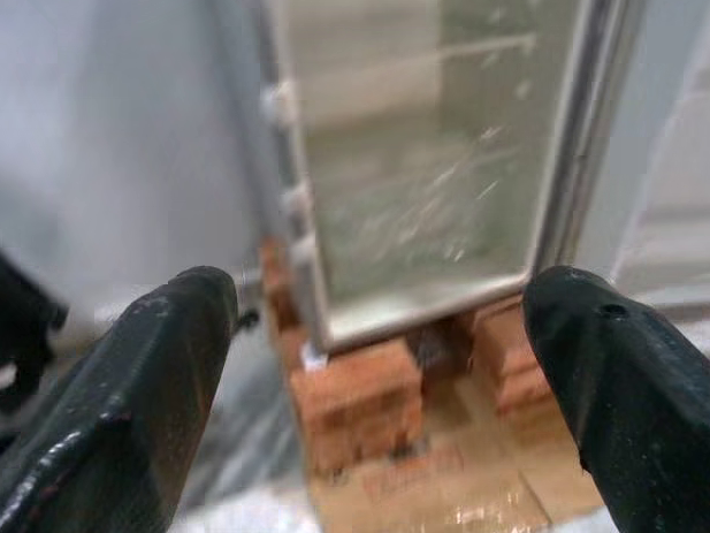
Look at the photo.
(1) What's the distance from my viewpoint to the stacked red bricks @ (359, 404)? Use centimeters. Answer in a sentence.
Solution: Along the camera's viewing axis, the stacked red bricks @ (359, 404) is 75 cm out.
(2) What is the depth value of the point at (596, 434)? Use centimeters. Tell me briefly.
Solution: The point at (596, 434) sits 8 cm from the camera.
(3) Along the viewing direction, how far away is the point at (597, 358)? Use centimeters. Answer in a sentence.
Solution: The distance from the camera to the point at (597, 358) is 7 cm.
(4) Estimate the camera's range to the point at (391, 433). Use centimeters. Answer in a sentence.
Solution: In this image, the depth of the point at (391, 433) is roughly 83 cm.
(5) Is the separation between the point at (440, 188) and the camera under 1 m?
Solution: yes
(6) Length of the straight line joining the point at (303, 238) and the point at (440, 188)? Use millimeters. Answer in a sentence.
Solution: The segment joining the point at (303, 238) and the point at (440, 188) has a length of 273 mm.
